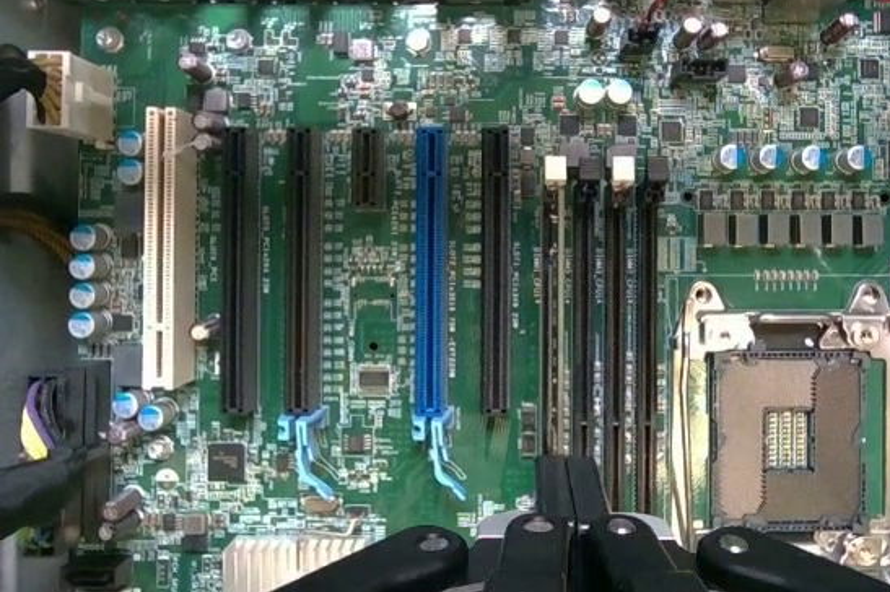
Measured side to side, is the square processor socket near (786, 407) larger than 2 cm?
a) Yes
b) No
a)

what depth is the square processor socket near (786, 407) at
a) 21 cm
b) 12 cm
a)

